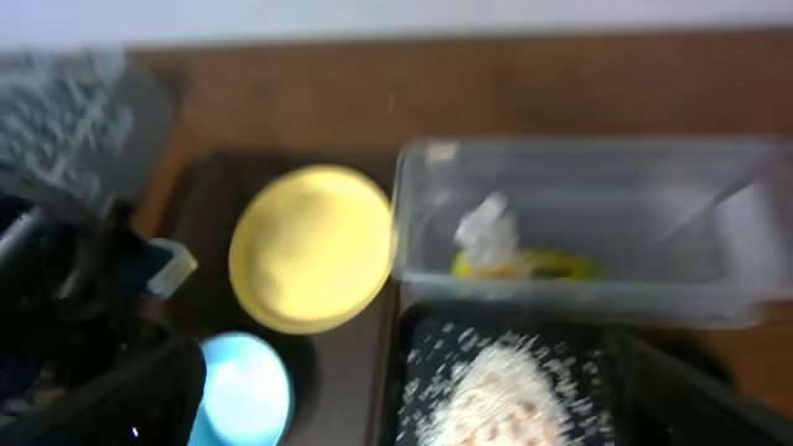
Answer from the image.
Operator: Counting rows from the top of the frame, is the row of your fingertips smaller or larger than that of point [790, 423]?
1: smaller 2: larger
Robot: 1: smaller
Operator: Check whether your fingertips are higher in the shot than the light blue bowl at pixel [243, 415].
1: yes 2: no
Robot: 1: yes
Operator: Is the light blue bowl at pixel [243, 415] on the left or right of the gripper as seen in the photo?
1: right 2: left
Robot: 2: left
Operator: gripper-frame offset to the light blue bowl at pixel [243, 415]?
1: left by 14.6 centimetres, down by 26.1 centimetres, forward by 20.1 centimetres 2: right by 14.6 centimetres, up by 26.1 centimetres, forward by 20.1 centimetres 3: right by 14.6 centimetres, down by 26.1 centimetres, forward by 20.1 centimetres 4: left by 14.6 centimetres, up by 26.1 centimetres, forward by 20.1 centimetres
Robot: 1: left by 14.6 centimetres, down by 26.1 centimetres, forward by 20.1 centimetres
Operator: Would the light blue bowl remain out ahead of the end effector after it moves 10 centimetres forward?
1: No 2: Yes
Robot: 2: Yes
